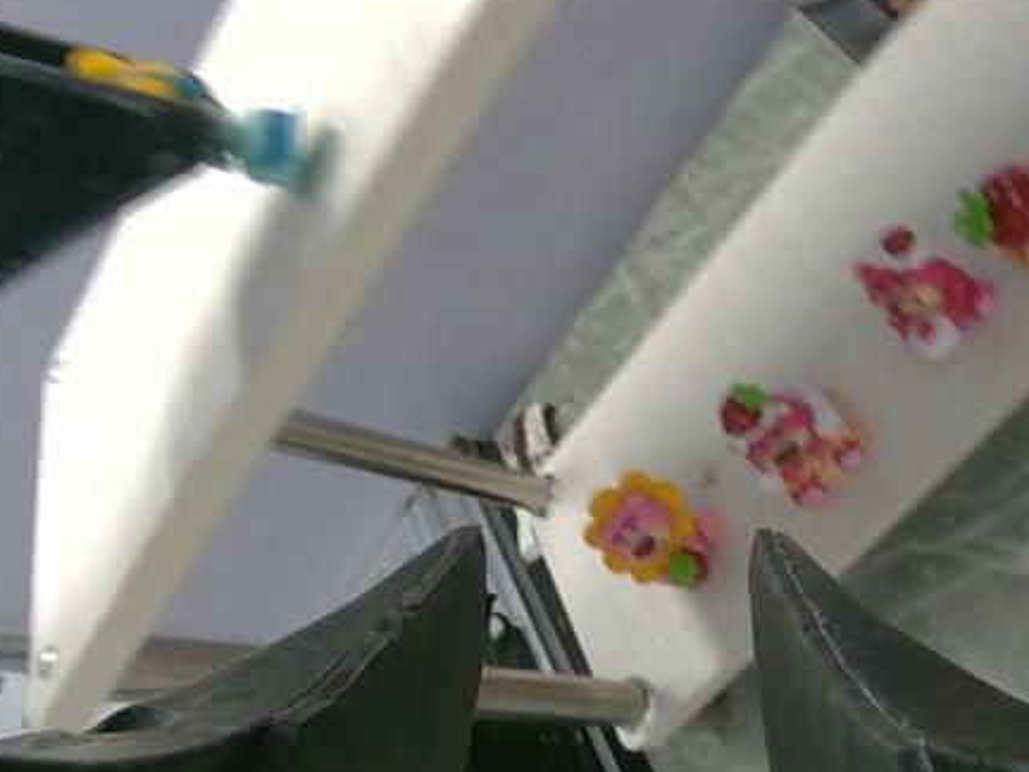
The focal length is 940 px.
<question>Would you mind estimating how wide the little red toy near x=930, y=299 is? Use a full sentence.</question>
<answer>Edge to edge, the little red toy near x=930, y=299 spans 3.4 cm.</answer>
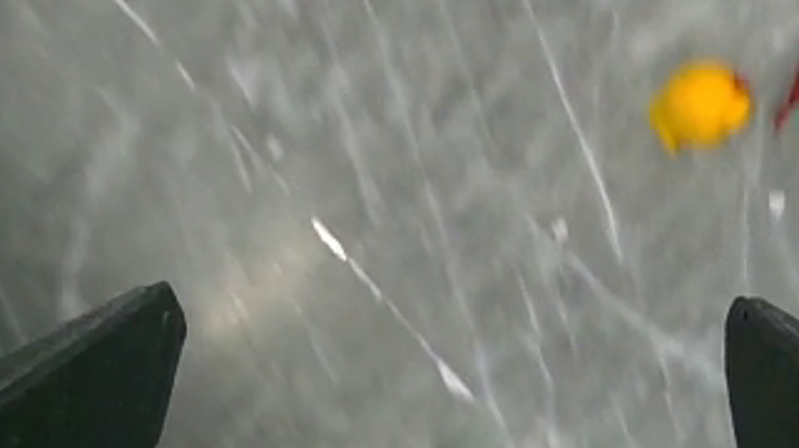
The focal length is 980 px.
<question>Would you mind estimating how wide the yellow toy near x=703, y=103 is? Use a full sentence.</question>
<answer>Edge to edge, the yellow toy near x=703, y=103 spans 3.7 cm.</answer>
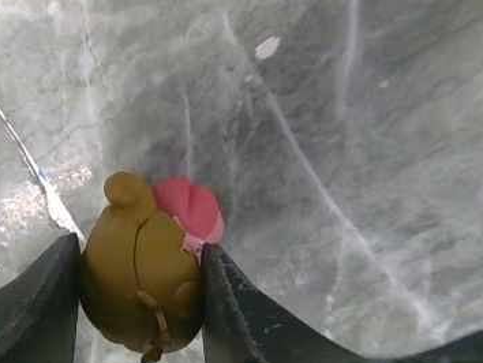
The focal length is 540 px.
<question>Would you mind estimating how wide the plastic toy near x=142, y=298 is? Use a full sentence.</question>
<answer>Edge to edge, the plastic toy near x=142, y=298 spans 3.1 cm.</answer>
